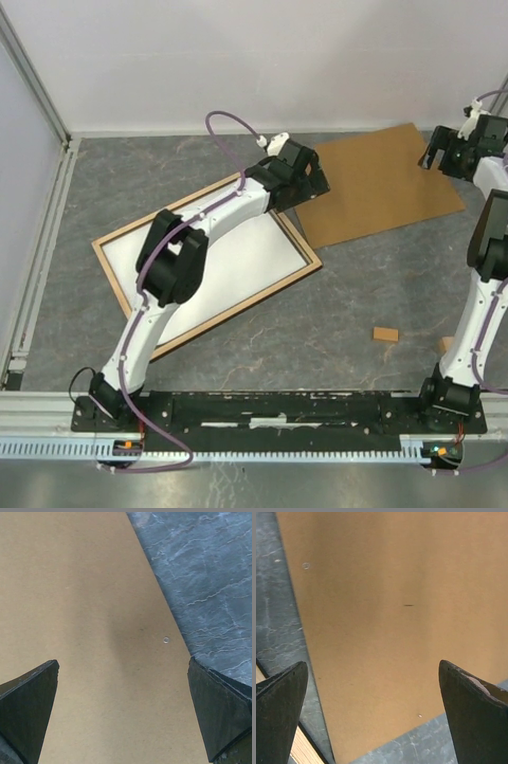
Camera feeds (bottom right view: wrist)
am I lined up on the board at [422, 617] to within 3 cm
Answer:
nope
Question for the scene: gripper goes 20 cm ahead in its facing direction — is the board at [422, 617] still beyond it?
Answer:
nope
